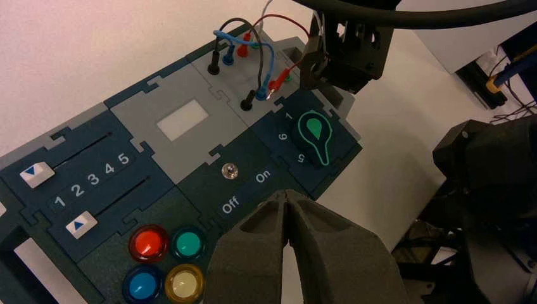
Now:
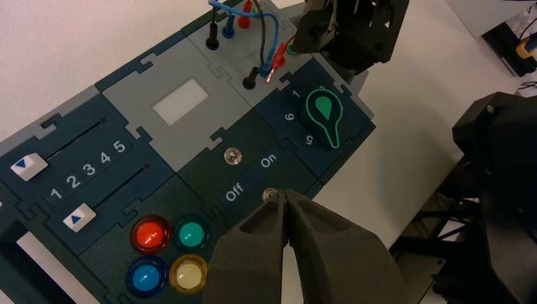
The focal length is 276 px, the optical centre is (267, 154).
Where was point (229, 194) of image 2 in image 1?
[225, 206]
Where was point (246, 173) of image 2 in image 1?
[241, 187]
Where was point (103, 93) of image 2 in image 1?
[111, 109]
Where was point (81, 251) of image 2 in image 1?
[80, 258]
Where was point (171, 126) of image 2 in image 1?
[173, 141]
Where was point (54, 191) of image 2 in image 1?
[58, 199]
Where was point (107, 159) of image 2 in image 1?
[111, 170]
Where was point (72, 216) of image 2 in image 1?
[75, 222]
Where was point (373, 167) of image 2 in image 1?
[362, 188]
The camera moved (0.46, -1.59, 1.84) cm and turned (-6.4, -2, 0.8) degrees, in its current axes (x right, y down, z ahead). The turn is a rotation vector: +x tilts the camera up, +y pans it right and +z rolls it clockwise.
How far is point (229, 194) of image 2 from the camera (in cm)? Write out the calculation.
Match in image 1: (225, 206)
Lens distortion: small
With the camera's turn undone = (225, 206) rotated by (6.4, 2, -0.8) degrees = (236, 175)
Disparity in y = 175 - 194 = -19 px
Pixels from centre = 175 - 154 = 21 px
Depth = (focal length * move down - pixels from centre * move ahead) / disparity = (276 * (-1.59) - 21 * 1.84) / (-19) = (-438.84 - 38.64) / (-19) = -477.48 / (-19) = 25.1 cm
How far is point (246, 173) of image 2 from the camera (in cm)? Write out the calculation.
Match in image 1: (241, 187)
Lens distortion: small
With the camera's turn undone = (241, 187) rotated by (6.4, 2, -0.8) degrees = (251, 156)
Disparity in y = 156 - 173 = -17 px
Pixels from centre = 156 - 154 = 2 px
Depth = (focal length * move down - pixels from centre * move ahead) / disparity = (276 * (-1.59) - 2 * 1.84) / (-17) = (-438.84 - 3.68) / (-17) = -442.52 / (-17) = 26.0 cm
